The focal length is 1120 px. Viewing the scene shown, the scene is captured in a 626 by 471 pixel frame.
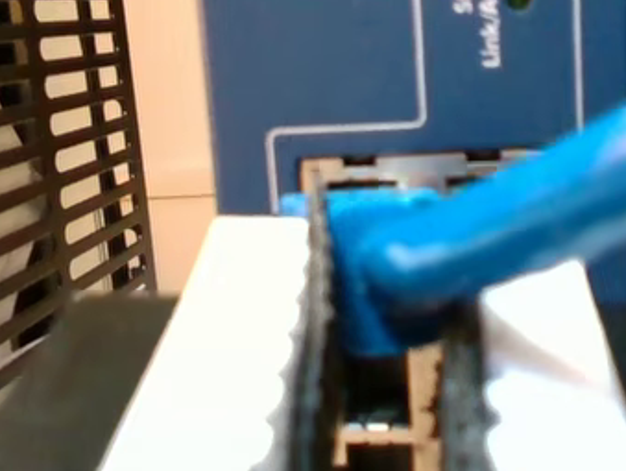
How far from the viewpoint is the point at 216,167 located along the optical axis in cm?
12.2

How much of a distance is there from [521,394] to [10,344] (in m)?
0.345

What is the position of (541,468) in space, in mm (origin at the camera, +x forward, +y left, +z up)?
(71, -15, -15)

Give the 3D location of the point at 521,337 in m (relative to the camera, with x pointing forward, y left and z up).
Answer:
(0.087, -0.016, -0.008)

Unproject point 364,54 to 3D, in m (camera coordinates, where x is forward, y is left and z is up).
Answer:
(0.115, -0.005, 0.018)

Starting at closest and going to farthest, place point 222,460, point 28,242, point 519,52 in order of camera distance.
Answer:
1. point 222,460
2. point 519,52
3. point 28,242

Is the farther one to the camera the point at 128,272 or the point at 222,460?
the point at 128,272

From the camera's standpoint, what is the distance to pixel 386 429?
0.411 ft

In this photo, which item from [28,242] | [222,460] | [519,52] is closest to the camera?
[222,460]

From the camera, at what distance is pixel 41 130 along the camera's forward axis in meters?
0.434

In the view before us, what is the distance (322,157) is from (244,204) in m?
0.010

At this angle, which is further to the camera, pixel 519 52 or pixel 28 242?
pixel 28 242

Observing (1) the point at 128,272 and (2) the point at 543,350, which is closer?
(2) the point at 543,350

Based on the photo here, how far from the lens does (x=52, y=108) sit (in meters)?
0.445

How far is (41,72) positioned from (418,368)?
342 mm

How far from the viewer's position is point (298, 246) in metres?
0.103

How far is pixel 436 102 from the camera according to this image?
0.375 feet

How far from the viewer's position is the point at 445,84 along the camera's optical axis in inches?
4.47

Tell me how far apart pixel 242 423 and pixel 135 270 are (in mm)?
463

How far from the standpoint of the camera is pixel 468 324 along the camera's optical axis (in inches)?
3.51

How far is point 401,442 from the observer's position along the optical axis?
0.125 metres

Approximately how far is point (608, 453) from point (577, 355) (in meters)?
0.013
